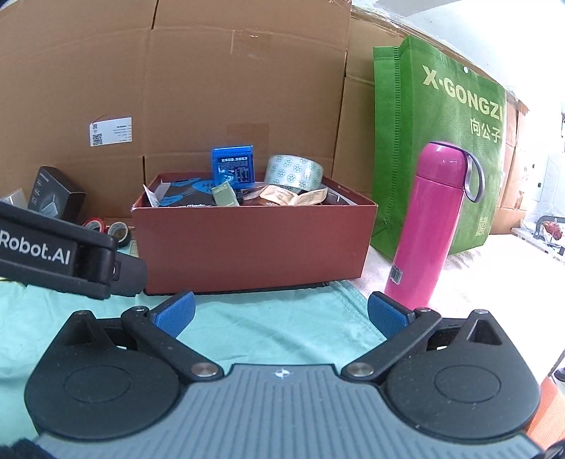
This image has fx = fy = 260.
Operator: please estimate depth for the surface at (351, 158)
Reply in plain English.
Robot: I'd estimate 43.5 cm.
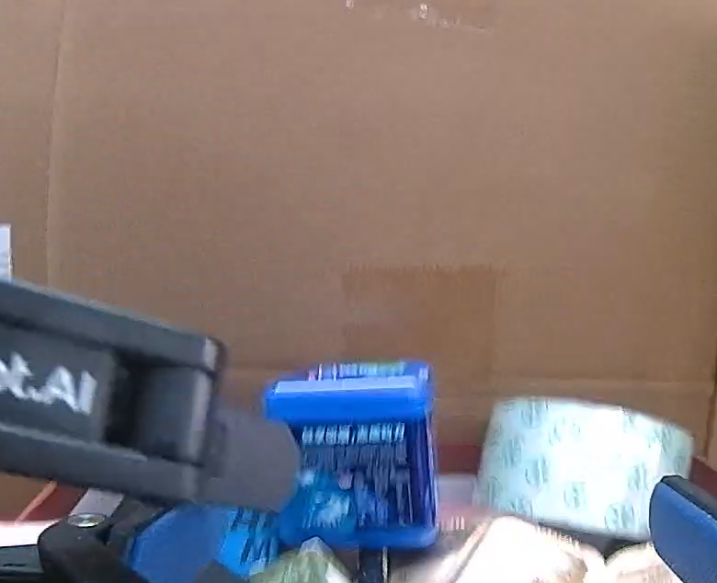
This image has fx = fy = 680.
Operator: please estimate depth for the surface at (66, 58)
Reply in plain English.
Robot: I'd estimate 25.8 cm.
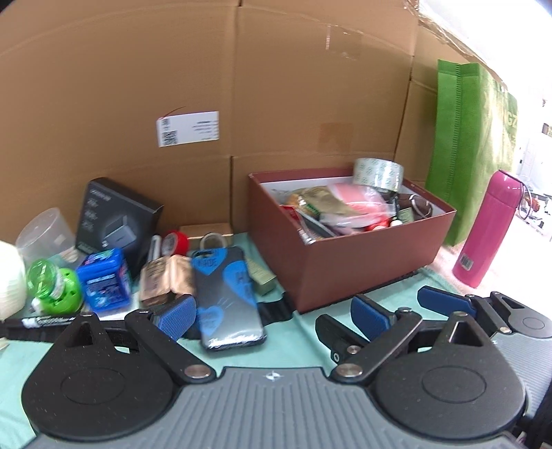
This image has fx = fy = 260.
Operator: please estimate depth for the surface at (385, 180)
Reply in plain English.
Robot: I'd estimate 36.5 cm.
